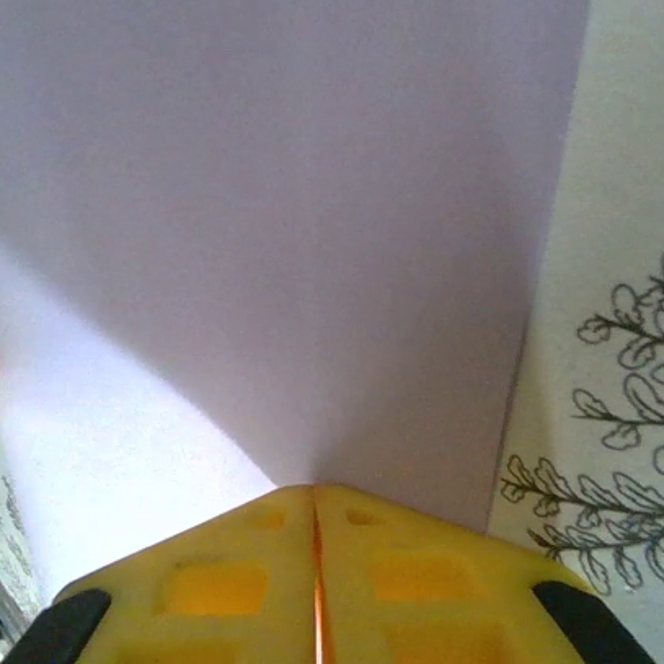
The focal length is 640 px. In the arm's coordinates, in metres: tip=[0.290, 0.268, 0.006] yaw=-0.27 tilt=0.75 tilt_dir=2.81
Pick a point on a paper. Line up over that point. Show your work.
Paper: at (247, 126)
Going straight down, the gripper lands at: (322, 514)
Offset right in the picture: about -0.009 m
Offset up in the picture: about 0.056 m
Picture right, in the arm's axes = (cos(yaw), sin(yaw)) = (cos(-0.27), sin(-0.27)) = (0.964, -0.267)
Picture up, in the arm's axes = (-sin(yaw), cos(yaw)) = (0.267, 0.964)
Move = offset right * picture right + offset up * picture up = -0.009 * (0.964, -0.267) + 0.056 * (0.267, 0.964) = (0.006, 0.056) m
Goal = tip + move = (0.290, 0.268) + (0.006, 0.056) = (0.296, 0.324) m
Length of the move = sqrt(0.006^2 + 0.056^2) = 0.056 m
Lined up to begin with (within 0.02 m)? 0.056 >= 0.02, so no
